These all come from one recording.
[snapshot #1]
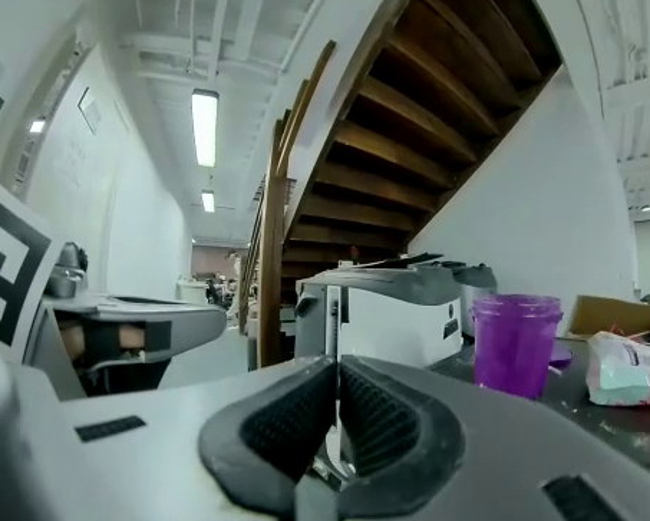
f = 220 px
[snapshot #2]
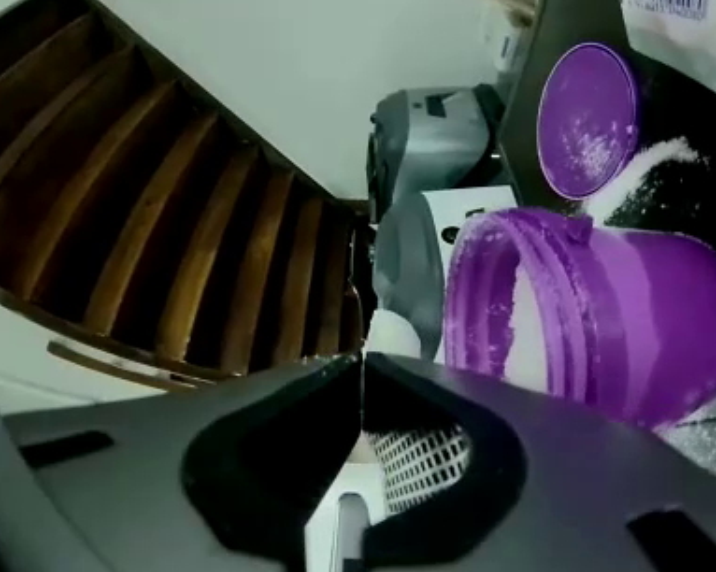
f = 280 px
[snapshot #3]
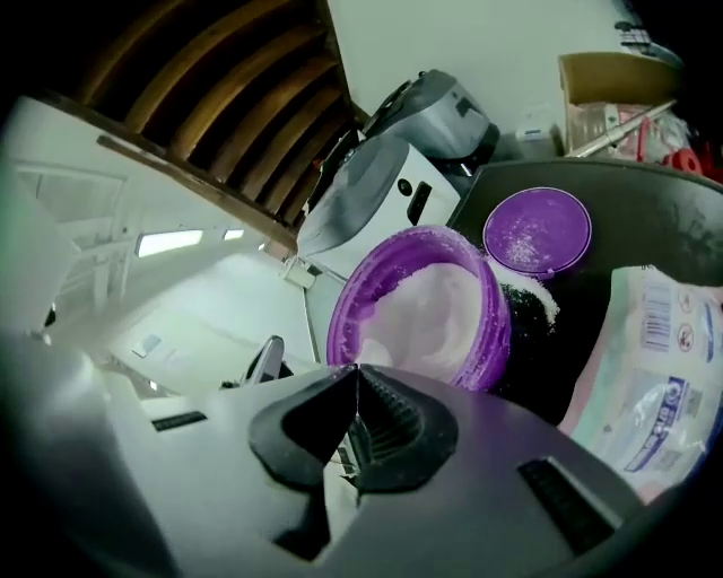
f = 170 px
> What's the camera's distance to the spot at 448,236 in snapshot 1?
approx. 163.3 centimeters
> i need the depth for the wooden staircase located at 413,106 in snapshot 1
approx. 100.7 centimeters
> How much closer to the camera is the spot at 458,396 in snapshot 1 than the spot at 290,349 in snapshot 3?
204.1 centimeters
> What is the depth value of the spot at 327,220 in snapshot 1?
approx. 169.7 centimeters
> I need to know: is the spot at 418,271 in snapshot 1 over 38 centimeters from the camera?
yes
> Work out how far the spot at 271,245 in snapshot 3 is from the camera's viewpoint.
approx. 451.9 centimeters
